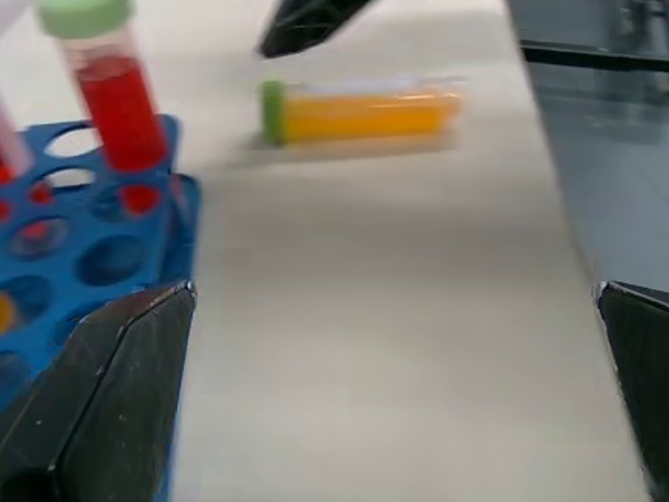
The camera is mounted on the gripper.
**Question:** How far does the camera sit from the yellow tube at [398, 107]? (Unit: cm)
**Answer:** ~33.2 centimetres

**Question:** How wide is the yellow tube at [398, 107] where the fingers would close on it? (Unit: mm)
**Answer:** ~30 millimetres

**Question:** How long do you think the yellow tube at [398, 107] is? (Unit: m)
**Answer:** ~0.109 metres

